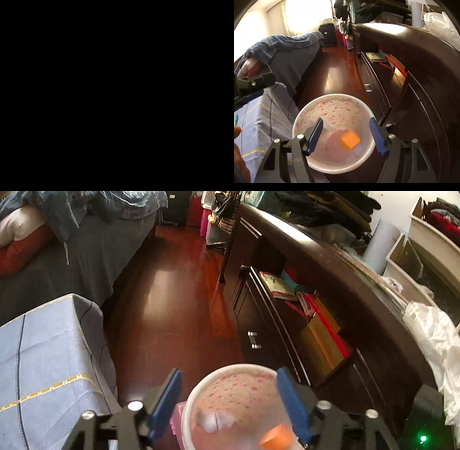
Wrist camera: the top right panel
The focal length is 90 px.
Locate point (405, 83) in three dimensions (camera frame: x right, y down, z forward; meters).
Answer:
(0.147, -0.032, 0.174)

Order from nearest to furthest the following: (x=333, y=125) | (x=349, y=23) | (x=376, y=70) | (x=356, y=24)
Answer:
(x=333, y=125), (x=376, y=70), (x=356, y=24), (x=349, y=23)

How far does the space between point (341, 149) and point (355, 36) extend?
103.4cm

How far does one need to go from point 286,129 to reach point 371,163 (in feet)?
1.647

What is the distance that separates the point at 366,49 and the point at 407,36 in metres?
0.621

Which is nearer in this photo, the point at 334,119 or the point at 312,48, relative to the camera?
the point at 334,119

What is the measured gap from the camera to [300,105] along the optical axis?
2.694 feet

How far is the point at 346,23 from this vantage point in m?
1.173

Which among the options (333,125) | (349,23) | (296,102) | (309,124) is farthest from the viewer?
(349,23)

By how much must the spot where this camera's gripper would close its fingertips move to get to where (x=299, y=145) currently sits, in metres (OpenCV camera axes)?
(-0.039, 0.004, -0.073)

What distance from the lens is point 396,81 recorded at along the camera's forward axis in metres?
0.385

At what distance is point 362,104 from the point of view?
22.9cm

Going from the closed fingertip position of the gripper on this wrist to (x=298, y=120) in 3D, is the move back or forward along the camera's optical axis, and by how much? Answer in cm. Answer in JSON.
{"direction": "forward", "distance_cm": 8.4}

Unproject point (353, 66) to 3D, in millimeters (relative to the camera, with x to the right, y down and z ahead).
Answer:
(116, -465, 1249)

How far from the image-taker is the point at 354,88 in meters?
0.921

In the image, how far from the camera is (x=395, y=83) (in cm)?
37.4

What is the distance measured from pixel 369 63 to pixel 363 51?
0.787ft

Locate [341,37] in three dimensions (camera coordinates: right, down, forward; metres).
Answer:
(-0.120, -1.699, 2.052)

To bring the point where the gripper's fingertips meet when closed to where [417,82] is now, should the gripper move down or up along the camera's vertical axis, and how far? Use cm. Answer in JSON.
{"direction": "up", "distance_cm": 6.5}

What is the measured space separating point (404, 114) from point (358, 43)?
0.734 metres

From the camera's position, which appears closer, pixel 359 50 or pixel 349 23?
pixel 359 50

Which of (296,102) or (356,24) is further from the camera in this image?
(296,102)

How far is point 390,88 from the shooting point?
35.1 centimetres

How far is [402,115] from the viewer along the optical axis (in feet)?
0.652

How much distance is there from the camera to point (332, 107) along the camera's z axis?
29.8 centimetres

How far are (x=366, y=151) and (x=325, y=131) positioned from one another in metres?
0.253

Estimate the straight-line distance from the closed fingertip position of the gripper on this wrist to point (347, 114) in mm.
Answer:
194
